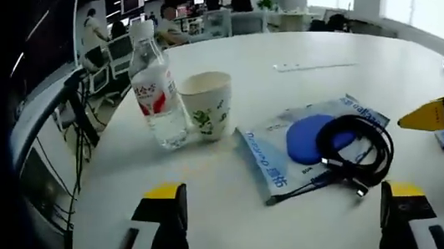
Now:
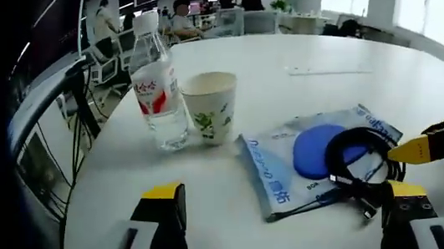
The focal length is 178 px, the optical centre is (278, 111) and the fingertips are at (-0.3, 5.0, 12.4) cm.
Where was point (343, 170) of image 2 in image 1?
[334, 154]
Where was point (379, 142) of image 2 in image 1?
[367, 129]
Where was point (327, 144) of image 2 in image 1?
[318, 132]
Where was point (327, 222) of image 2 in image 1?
[323, 203]
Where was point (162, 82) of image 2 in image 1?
[161, 84]
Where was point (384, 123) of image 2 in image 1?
[371, 110]
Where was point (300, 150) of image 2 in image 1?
[293, 139]
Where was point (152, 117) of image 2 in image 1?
[153, 117]
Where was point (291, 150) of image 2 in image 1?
[284, 139]
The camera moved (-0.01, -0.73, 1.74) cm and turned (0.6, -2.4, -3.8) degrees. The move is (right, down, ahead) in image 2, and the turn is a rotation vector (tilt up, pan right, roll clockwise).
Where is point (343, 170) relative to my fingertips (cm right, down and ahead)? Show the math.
In image 1: (334, 154)
Lens distortion: small
Corrected for the turn = (334, 154) rotated by (-0.6, 2.4, 3.8) degrees = (339, 161)
Parallax in y = 161 - 170 = -9 px, too small to triangulate
Estimated depth ≈ 17.7 cm
Right of the camera ≈ 7.1 cm
Down from the camera ≈ 6.5 cm
Offset = (right, down, depth) - fingertips = (7.1, 6.5, 17.7) - (-0.3, 5.0, 12.4) = (7.4, 1.5, 5.3) cm
Would the fingertips close on that exact spot? no
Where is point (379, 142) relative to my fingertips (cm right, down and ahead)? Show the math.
In image 1: (367, 129)
Lens distortion: too large to triangulate
Estimated depth ≈ 21.5 cm
Right of the camera ≈ 13.9 cm
Down from the camera ≈ 4.3 cm
Offset = (right, down, depth) - fingertips = (13.9, 4.3, 21.5) - (-0.3, 5.0, 12.4) = (14.2, -0.7, 9.1) cm
Would the fingertips close on that exact spot? no
